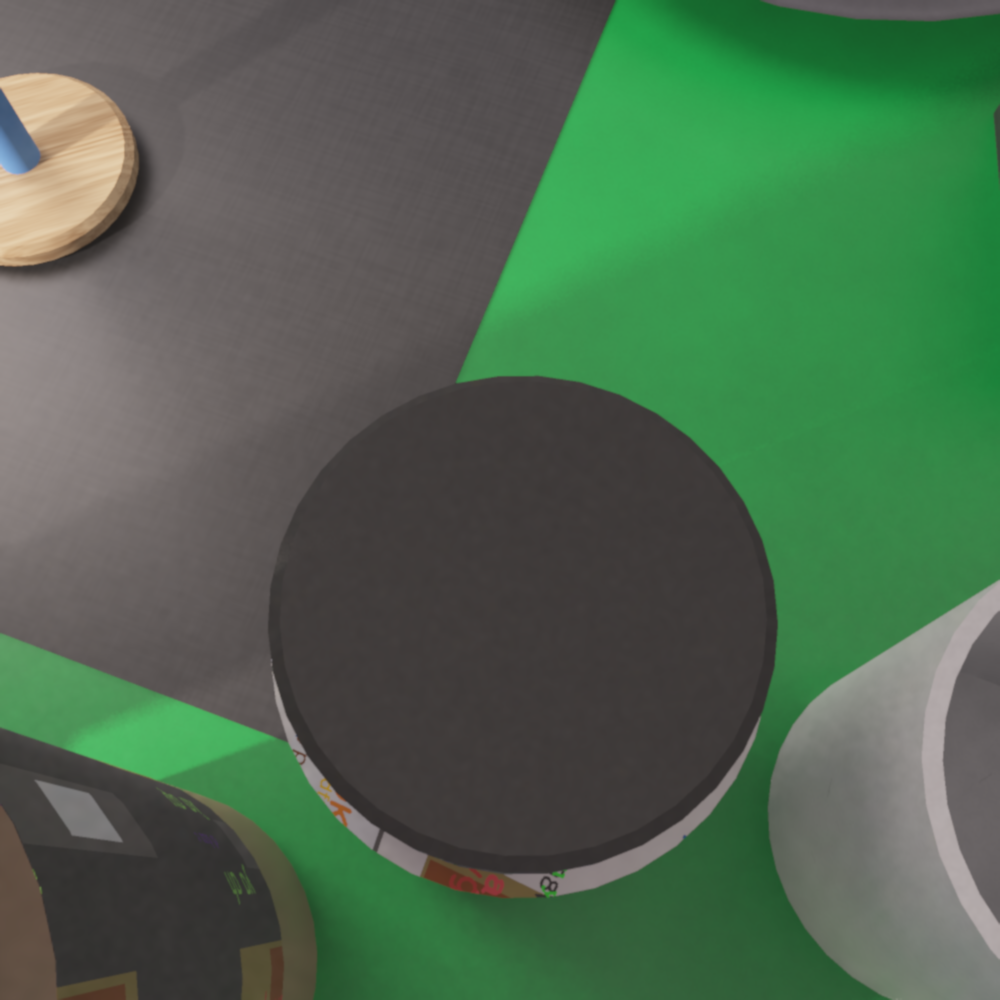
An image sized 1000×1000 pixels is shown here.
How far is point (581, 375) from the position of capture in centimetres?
28.6

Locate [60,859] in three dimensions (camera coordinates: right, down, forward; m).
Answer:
(-0.044, 0.036, 0.111)

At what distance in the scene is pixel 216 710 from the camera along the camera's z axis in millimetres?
257

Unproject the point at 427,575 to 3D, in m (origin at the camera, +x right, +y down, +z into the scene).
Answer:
(-0.010, 0.010, 0.151)

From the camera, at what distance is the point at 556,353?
0.947 ft

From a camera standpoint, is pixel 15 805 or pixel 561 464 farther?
pixel 561 464

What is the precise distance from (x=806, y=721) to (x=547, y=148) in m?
0.171

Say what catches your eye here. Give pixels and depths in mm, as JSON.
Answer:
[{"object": "jar", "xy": [521, 635], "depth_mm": 148}]

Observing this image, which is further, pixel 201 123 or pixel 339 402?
pixel 201 123

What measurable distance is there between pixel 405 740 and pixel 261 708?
0.402ft

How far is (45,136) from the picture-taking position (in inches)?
11.85

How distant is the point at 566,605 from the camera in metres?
0.149

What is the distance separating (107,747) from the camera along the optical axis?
254 mm

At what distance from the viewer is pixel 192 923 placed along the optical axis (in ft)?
0.484

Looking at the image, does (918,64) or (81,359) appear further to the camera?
(918,64)

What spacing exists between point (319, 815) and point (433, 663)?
11.8 cm

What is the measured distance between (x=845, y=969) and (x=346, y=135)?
24.7 cm

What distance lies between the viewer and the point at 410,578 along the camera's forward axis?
0.151 meters
